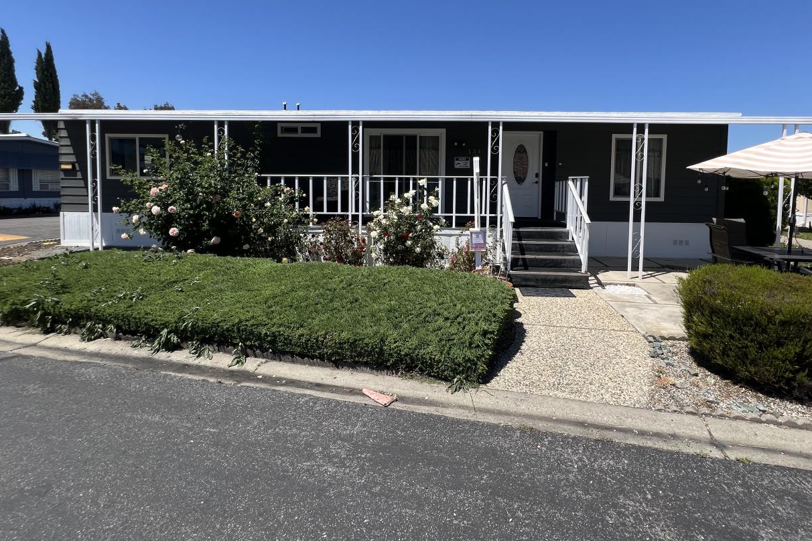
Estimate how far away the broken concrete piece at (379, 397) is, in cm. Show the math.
Edges: (361, 390), (397, 399)
True size: about 28.6 cm
Apparent size = sqrt((397 - 361)^2 + (399 - 390)^2) = 37 px
Focal length: about 450 px
Depth = focal length * true size / apparent size = 450 * 28.6 / 37 = 347.8 cm
